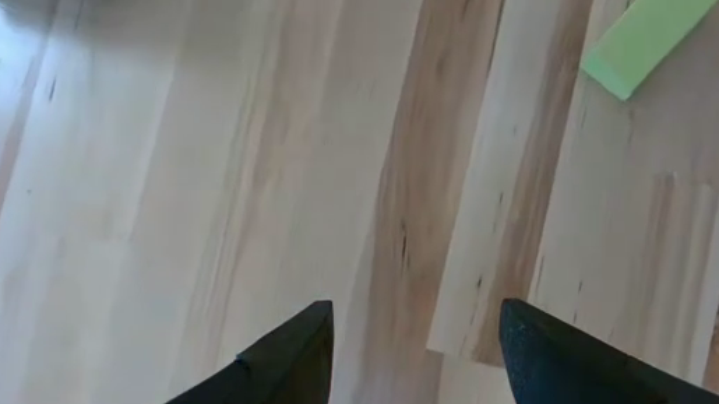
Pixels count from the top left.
Getting the TCP in line with the yellow-green block at 648,39 takes 11.9 centimeters to the right and 7.5 centimeters up.
The forward offset of the yellow-green block at 648,39 from the gripper's fingertips along the approach axis is 14.2 centimeters.
